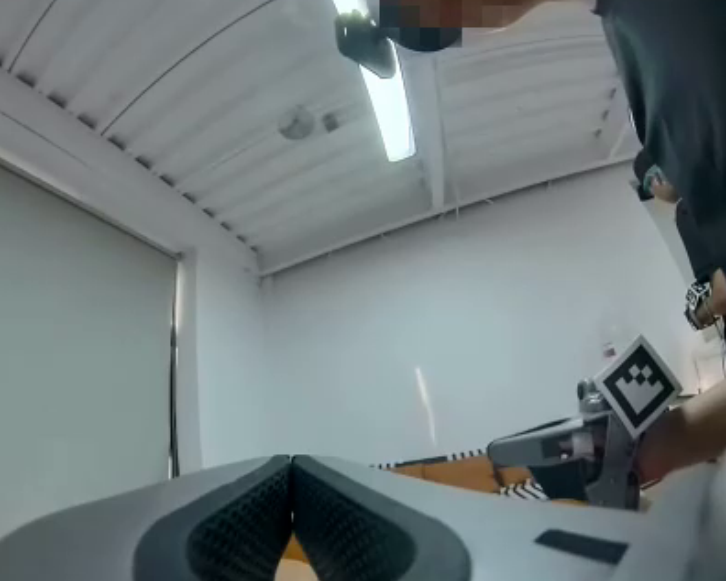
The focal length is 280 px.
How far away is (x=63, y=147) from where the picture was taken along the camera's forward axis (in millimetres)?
884

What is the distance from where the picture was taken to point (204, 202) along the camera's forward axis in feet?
6.367

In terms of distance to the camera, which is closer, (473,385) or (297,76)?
(297,76)

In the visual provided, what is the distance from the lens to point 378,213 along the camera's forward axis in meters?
2.635

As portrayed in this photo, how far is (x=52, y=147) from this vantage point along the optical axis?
0.831m

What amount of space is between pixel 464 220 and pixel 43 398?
129.15 inches

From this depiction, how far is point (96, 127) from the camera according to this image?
1.068 m

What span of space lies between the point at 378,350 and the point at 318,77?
201.6 centimetres

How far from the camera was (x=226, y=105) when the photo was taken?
54.03 inches

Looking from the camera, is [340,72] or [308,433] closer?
[340,72]

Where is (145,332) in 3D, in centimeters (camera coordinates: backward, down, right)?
(-143.8, 25.5, -141.3)

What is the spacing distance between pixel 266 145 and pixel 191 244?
3.136 feet

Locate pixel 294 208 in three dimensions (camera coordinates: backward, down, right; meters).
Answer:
(-2.340, -0.732, -0.573)

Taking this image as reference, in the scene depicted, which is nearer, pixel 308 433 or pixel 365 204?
pixel 308 433

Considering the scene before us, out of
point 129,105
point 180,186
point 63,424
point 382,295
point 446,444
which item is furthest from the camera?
point 382,295

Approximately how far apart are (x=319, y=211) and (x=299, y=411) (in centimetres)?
181.8

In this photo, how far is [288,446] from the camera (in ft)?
7.076

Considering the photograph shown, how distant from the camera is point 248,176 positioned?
74.52 inches

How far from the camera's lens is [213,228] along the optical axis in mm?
2103

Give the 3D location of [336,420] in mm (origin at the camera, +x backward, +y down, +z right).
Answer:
(-2186, 1098, -189)

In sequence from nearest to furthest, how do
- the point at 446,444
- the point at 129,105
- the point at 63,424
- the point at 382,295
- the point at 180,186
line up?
the point at 63,424
the point at 129,105
the point at 180,186
the point at 446,444
the point at 382,295

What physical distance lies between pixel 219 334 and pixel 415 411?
166.5 centimetres

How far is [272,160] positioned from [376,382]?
1908 mm
